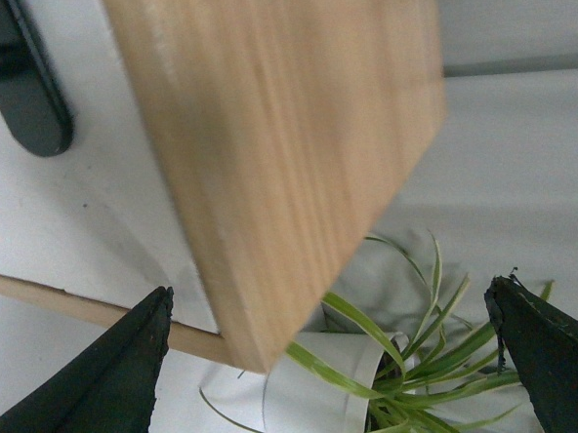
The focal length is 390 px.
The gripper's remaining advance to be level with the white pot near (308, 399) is 16.8 cm.
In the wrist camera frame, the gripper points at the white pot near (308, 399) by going down.
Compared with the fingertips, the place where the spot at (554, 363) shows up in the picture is lower.
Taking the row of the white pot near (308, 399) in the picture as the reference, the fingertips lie above it.
